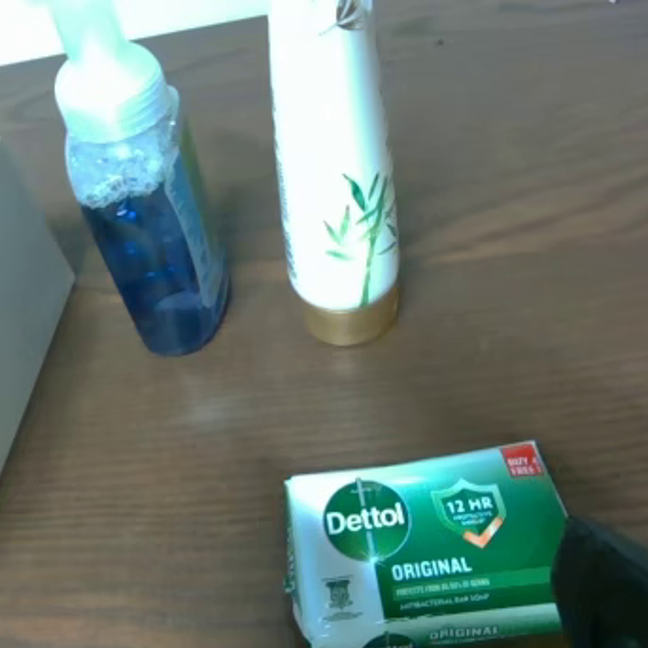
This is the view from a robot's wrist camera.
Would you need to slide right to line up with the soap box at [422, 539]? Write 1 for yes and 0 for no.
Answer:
1
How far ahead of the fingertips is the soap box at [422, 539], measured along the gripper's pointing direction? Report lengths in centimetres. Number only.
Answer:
7.6
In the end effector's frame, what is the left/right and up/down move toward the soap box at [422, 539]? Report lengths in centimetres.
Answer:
5.3 right / 6.6 down
